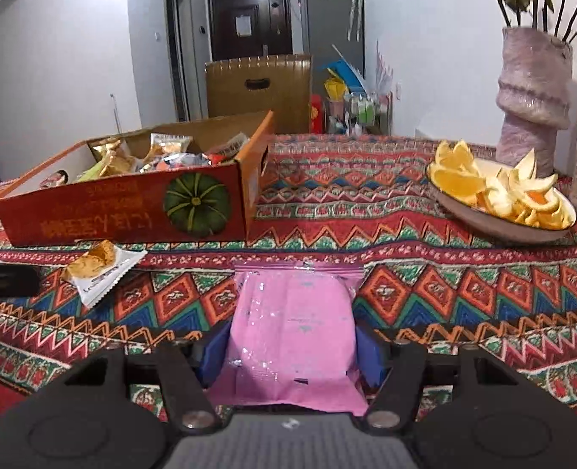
am i right that the spot at (81, 154) is further from camera than the pink snack packet at (291, 328) Answer: Yes.
What's the distance from my viewpoint to the spot at (332, 433)? Answer in inches. Leave out the unit. Answer: 2.0
Depth to the spot at (251, 232), please. Answer in inches. Leave out the unit. Answer: 10.8
how far between the spot at (332, 433) and the pink snack packet at (291, 328)
Answer in inches. Leave out the unit. Answer: 3.1
Out of the spot at (481, 422) and the spot at (311, 258), which is closer in? Answer: spot at (481, 422)
